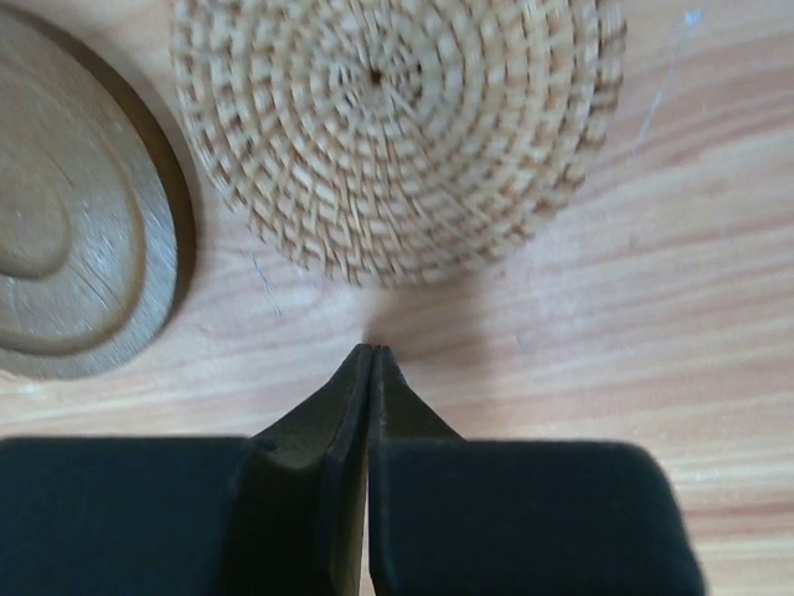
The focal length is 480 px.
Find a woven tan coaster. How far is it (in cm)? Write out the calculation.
Pixel: (395, 142)
Opposite edges: (191, 142), (602, 142)
Apparent size = 602 - 191 = 411 px
True size ~ 10.4 cm
Depth = focal length * true size / apparent size = 480 * 10.4 / 411 = 12.1 cm
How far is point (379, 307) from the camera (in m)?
0.144
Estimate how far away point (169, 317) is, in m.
0.147
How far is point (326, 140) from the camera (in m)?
0.121
